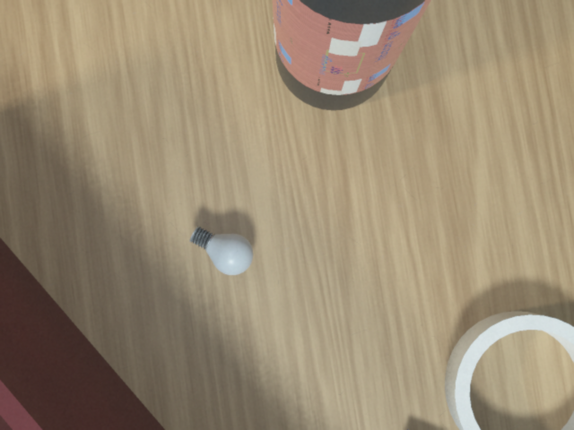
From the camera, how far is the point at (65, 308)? ~38.9 centimeters
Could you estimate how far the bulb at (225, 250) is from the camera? ~36.6 centimeters
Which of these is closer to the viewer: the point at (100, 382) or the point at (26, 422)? The point at (26, 422)
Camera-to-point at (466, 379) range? ~36.2 centimeters
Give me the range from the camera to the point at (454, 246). ~39.1 centimeters
